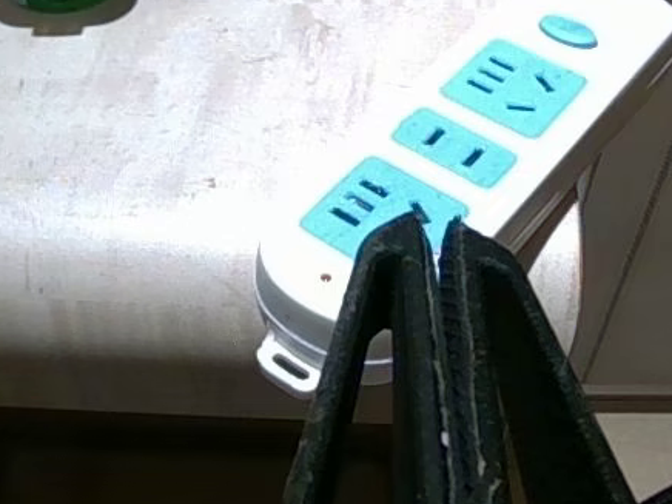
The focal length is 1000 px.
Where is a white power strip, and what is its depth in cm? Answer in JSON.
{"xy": [480, 144], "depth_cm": 27.1}
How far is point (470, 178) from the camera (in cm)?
26.4
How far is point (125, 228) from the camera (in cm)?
29.8
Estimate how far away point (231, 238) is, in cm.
29.6
